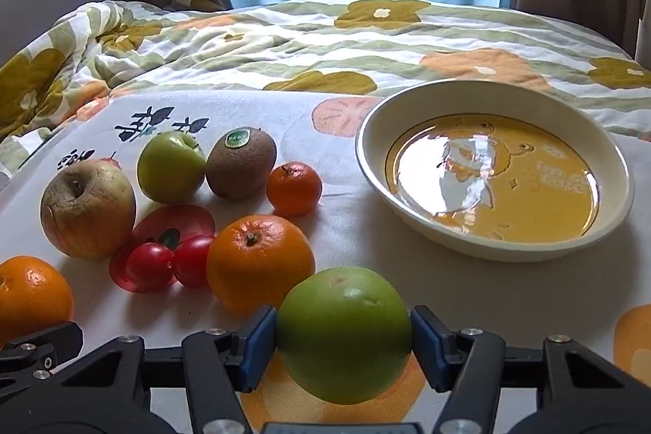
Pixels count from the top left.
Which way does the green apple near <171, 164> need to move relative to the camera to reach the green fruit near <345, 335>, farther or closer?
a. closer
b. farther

a.

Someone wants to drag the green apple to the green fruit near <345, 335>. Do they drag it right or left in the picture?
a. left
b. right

b.

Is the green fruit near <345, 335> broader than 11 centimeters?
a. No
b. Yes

a.

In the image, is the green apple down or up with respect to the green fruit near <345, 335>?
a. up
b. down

a.

